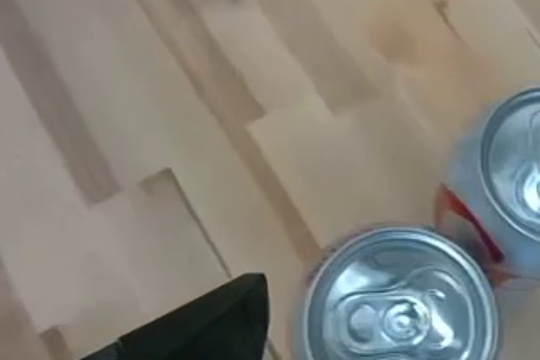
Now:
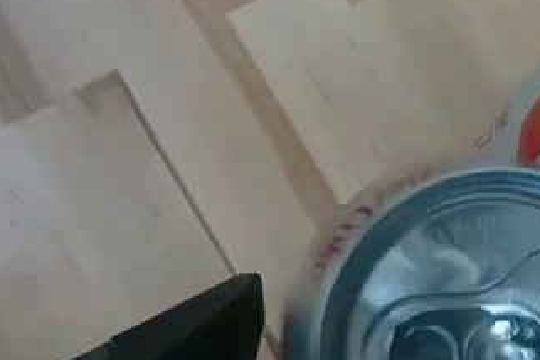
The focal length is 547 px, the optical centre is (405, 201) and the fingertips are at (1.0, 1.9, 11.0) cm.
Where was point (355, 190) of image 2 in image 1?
[330, 240]
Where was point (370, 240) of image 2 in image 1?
[334, 265]
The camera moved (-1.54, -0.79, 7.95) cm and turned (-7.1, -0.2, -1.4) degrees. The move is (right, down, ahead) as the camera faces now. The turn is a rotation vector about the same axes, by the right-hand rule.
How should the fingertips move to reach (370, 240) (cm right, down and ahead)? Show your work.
Match in image 1: (334, 265)
Lens distortion: small
Without the rotation = (334, 265) rotated by (7.1, 0.2, 1.4) degrees = (336, 195)
Disparity in y = 195 - 240 = -45 px
Pixels from centre = 195 - 201 = -6 px
Depth = (focal length · move down - pixels from centre · move ahead) / disparity = (547 · (-0.79) - (-6) · 7.95) / (-45) = (-432.13 - (-47.7)) / (-45) = -384.43 / (-45) = 8.5 cm
Right of the camera = (x - centre x) · depth / focal length = (370 - 405) · 8.5 / 547 = -0.5 cm
Down from the camera = (y - centre y) · depth / focal length = (240 - 201) · 8.5 / 547 = 0.6 cm
Offset = (right, down, depth) - fingertips = (-0.5, 0.6, 8.5) - (1.0, 1.9, 11.0) = (-1.5, -1.3, -2.5) cm
Would the fingertips close on that exact spot? no
